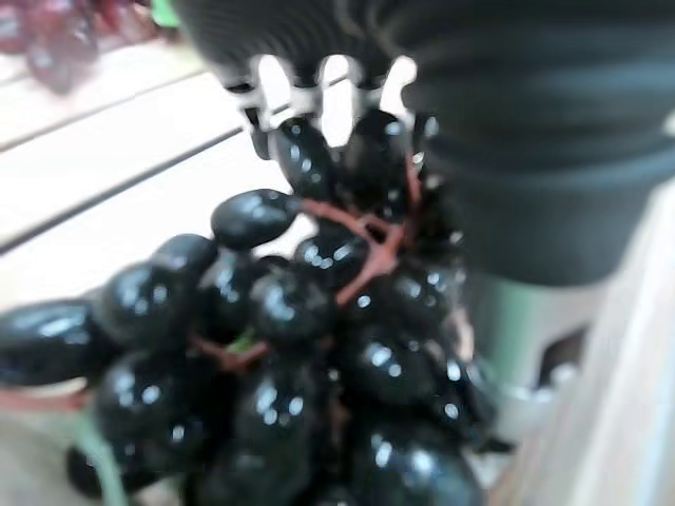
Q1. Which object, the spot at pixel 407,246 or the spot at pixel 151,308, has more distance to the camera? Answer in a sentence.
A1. In this photo, of the spot at pixel 407,246 and the spot at pixel 151,308, the more distant one is the spot at pixel 407,246.

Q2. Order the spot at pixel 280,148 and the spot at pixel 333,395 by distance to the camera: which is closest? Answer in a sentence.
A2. Comparing the spot at pixel 280,148 and the spot at pixel 333,395, the smaller distance from the camera belongs to the spot at pixel 333,395.

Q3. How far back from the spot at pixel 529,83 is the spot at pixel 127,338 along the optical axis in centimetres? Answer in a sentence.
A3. From the viewpoint, the spot at pixel 127,338 is farther than the spot at pixel 529,83 by approximately 2.9 centimeters.

